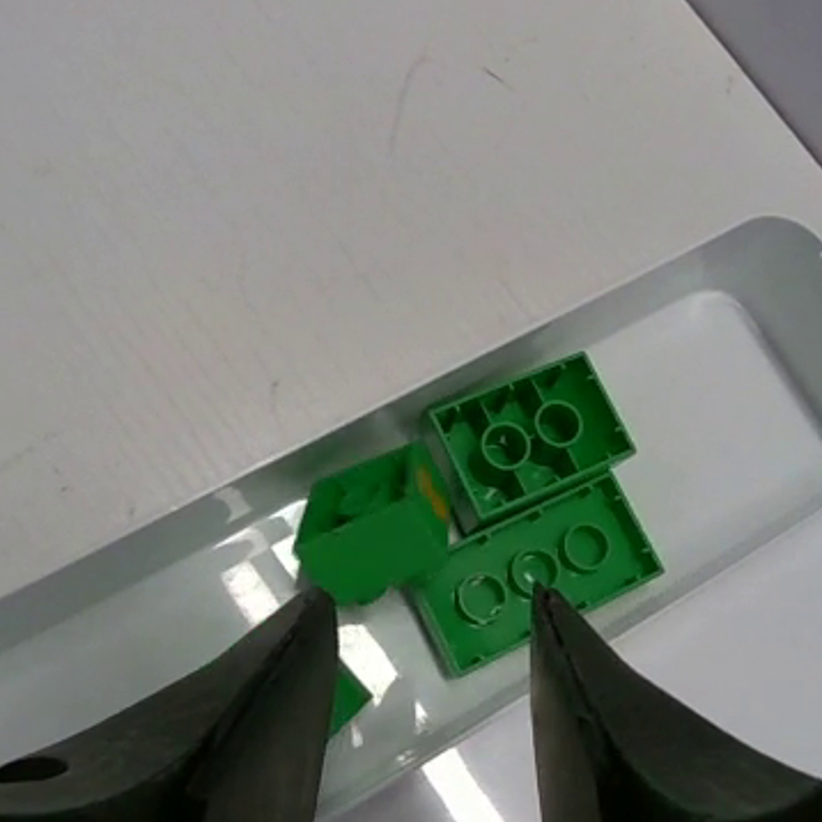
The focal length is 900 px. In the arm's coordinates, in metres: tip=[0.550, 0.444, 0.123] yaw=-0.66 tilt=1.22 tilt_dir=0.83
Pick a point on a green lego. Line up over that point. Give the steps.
Green lego: at (584, 543)
Spot straight below the gripper: (376, 681)
Offset right in the image ≈ 0.053 m
Offset up in the image ≈ 0.036 m
Image right, in the arm's axes = (cos(yaw), sin(yaw)) = (cos(-0.66), sin(-0.66)) = (0.790, -0.613)
Image up, in the arm's axes = (-sin(yaw), cos(yaw)) = (0.613, 0.790)
Move = offset right × image right + offset up × image up = 0.053 × (0.790, -0.613) + 0.036 × (0.613, 0.790) = (0.064, -0.004) m
Goal = tip + move = (0.550, 0.444) + (0.064, -0.004) = (0.614, 0.440) m
Length of the move = √(0.064² + (-0.004)²) = 0.064 m
Lined up before moving (within 0.02 m)? 0.064 ≥ 0.02, so no
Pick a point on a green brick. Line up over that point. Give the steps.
Green brick: at (373, 524)
Spot straight below the gripper: (376, 681)
Offset right in the image ≈ -0.007 m
Offset up in the image ≈ 0.025 m
Image right, in the arm's axes = (cos(yaw), sin(yaw)) = (cos(-0.66), sin(-0.66)) = (0.790, -0.613)
Image up, in the arm's axes = (-sin(yaw), cos(yaw)) = (0.613, 0.790)
Move = offset right × image right + offset up × image up = -0.007 × (0.790, -0.613) + 0.025 × (0.613, 0.790) = (0.010, 0.024) m
Goal = tip + move = (0.550, 0.444) + (0.010, 0.024) = (0.560, 0.468) m
Length of the move = √(0.010² + 0.024²) = 0.026 m
Lined up before moving (within 0.02 m)? 0.026 ≥ 0.02, so no
